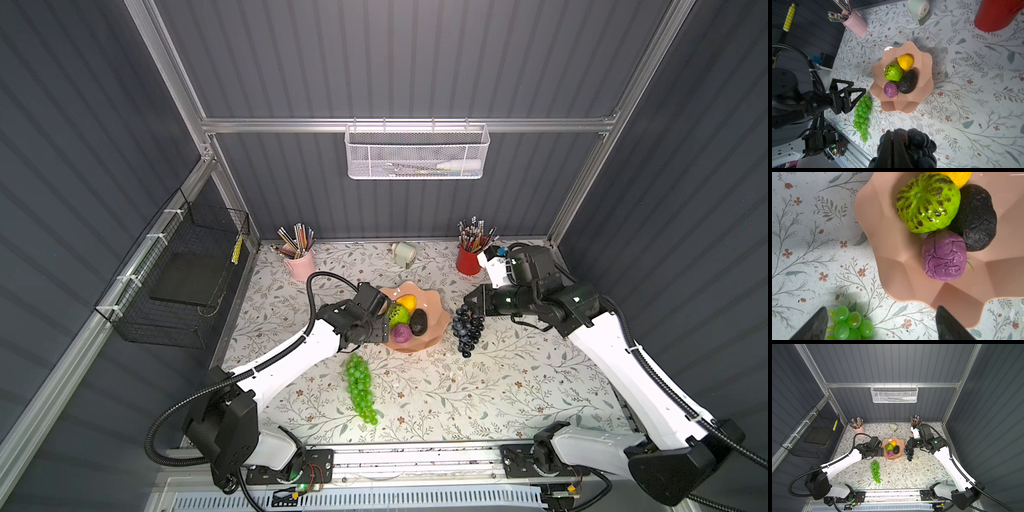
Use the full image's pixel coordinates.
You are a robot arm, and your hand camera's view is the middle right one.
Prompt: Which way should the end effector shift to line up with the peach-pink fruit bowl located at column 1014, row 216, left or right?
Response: Right

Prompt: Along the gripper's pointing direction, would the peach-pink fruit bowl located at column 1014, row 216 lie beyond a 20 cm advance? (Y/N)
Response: N

